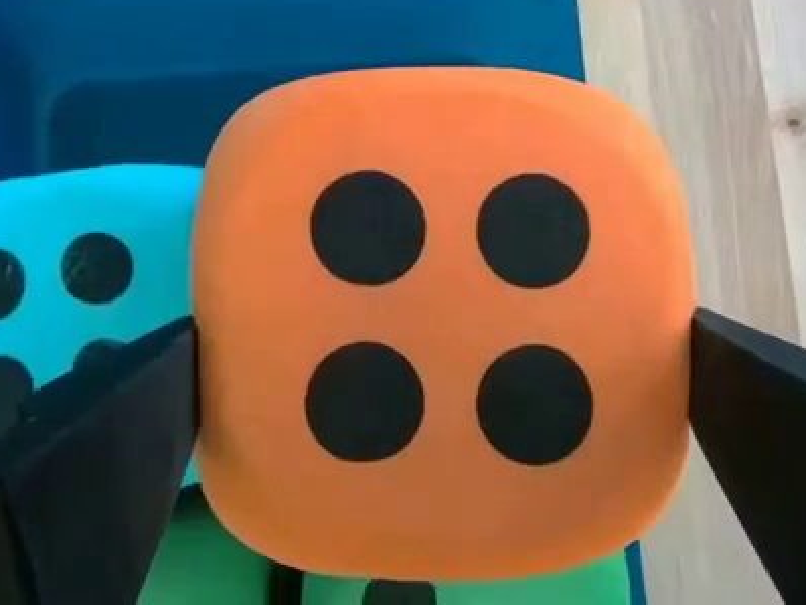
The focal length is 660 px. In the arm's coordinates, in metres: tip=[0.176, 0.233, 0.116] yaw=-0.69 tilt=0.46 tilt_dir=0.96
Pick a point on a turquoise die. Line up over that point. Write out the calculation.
Turquoise die: pixel (21, 292)
Going straight down, the gripper lands at: (456, 349)
Error right in the image ~ -0.098 m
Error up in the image ~ 0.010 m
Image right, in the arm's axes = (cos(yaw), sin(yaw)) = (cos(-0.69), sin(-0.69)) = (0.771, -0.637)
Image up, in the arm's axes = (-sin(yaw), cos(yaw)) = (0.637, 0.771)
Move = error right * image right + error up * image up = -0.098 * (0.771, -0.637) + 0.010 * (0.637, 0.771) = (-0.069, 0.070) m
Target = tip + move = (0.176, 0.233) + (-0.069, 0.070) = (0.107, 0.303) m
Distance to move = sqrt((-0.069)**2 + 0.070**2) = 0.098 m
Lined up already (within 0.02 m)? 0.098 >= 0.02, so no
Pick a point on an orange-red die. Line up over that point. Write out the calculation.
Orange-red die: pixel (442, 322)
Going straight down, the gripper lands at: (456, 349)
Error right in the image ~ -0.003 m
Error up in the image ~ 0.005 m
Image right, in the arm's axes = (cos(yaw), sin(yaw)) = (cos(-0.69), sin(-0.69)) = (0.771, -0.637)
Image up, in the arm's axes = (-sin(yaw), cos(yaw)) = (0.637, 0.771)
Move = error right * image right + error up * image up = -0.003 * (0.771, -0.637) + 0.005 * (0.637, 0.771) = (0.001, 0.006) m
Target = tip + move = (0.176, 0.233) + (0.001, 0.006) = (0.177, 0.239) m
Distance to move = sqrt(0.001**2 + 0.006**2) = 0.006 m
Lined up already (within 0.02 m)? 0.006 < 0.02, so yes
